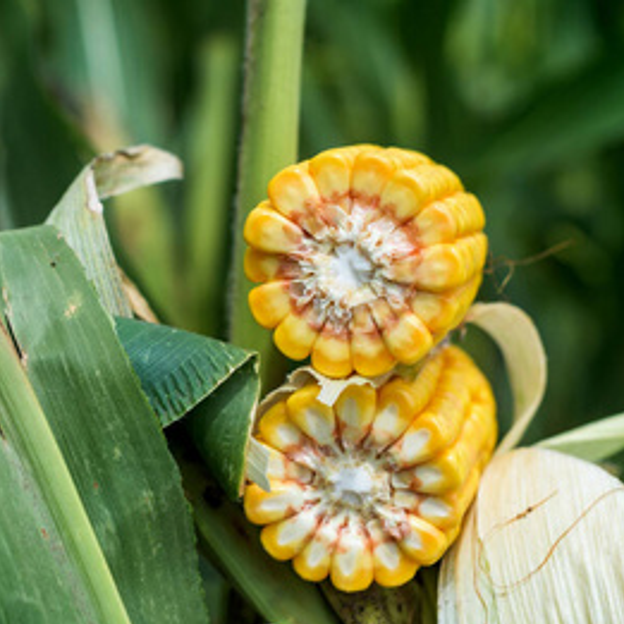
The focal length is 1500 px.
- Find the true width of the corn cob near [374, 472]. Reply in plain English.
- The corn cob near [374, 472]: about 0.046 m.
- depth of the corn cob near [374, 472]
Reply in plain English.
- I'd estimate 0.320 m.
